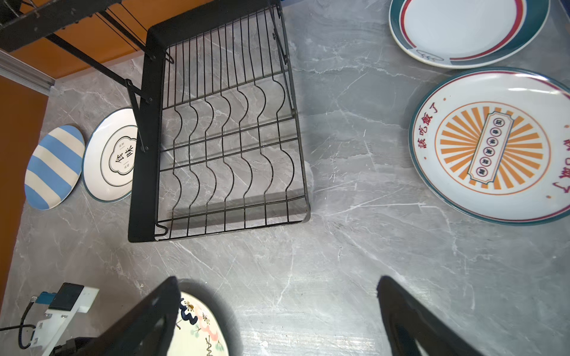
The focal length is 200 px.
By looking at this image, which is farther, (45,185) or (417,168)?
(45,185)

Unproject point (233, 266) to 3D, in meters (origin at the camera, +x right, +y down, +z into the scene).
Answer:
(-0.076, 0.147, 0.338)

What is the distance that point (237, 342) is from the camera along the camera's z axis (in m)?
0.31

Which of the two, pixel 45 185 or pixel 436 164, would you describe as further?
pixel 45 185

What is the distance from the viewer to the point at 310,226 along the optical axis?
31.9cm

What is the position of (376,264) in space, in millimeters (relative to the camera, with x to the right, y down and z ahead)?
(140, 121, 285)

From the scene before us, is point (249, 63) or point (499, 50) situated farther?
point (249, 63)

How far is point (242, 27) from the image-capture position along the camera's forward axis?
43.4 centimetres

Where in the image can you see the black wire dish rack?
(142, 154)

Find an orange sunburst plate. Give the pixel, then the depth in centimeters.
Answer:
(493, 148), 27.5 centimeters

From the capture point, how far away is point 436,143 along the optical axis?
0.29 meters

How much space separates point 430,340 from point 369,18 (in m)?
0.46

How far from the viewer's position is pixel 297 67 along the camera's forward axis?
38.6 centimetres

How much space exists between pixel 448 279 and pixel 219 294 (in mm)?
335

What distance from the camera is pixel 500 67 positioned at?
27.6 centimetres

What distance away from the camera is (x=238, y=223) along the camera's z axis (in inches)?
13.81

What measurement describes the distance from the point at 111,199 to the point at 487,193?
65.9cm

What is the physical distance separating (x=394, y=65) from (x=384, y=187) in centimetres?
19.9

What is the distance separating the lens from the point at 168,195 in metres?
0.40
